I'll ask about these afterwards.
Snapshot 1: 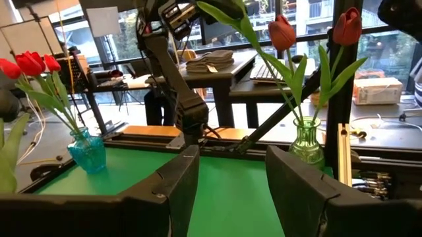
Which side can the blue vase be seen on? Left.
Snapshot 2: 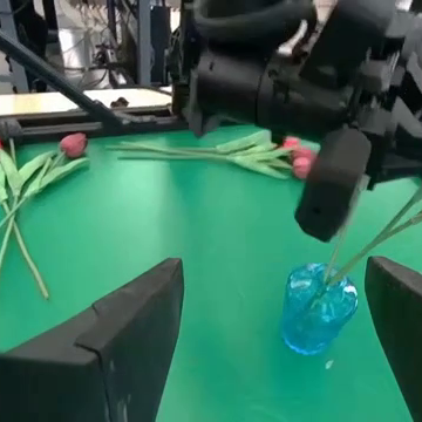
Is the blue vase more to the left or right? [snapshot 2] Right.
